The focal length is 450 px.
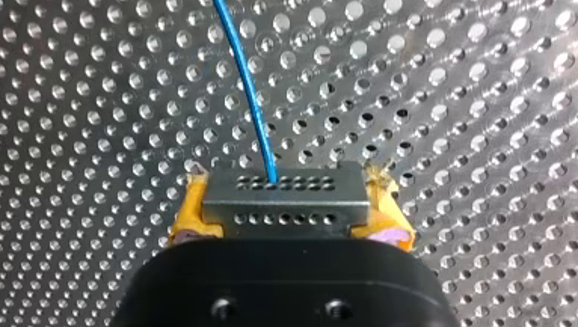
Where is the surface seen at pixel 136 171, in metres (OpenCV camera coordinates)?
(-0.108, 0.005, 0.319)

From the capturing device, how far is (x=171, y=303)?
0.076 meters

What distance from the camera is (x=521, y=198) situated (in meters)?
0.265

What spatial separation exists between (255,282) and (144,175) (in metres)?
0.258

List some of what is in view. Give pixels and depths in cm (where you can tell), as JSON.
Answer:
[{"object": "blue cable", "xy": [248, 76]}, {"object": "grey connector", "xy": [282, 189], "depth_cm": 12.2}]

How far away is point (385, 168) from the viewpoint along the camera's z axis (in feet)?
0.903

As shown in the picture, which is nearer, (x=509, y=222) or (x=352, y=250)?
(x=352, y=250)

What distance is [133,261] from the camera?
357mm

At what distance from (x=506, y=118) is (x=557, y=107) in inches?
0.98

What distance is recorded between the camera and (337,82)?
0.850 feet

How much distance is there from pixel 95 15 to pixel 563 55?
0.856ft

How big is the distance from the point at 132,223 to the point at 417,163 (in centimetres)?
21.3

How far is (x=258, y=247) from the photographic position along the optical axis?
88 mm

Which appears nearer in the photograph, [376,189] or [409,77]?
[376,189]

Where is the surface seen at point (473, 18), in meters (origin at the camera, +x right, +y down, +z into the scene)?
(0.093, -0.073, 0.230)

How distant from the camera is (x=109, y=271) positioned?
0.368m

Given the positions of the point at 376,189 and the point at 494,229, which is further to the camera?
the point at 494,229

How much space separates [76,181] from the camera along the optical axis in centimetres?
33.4
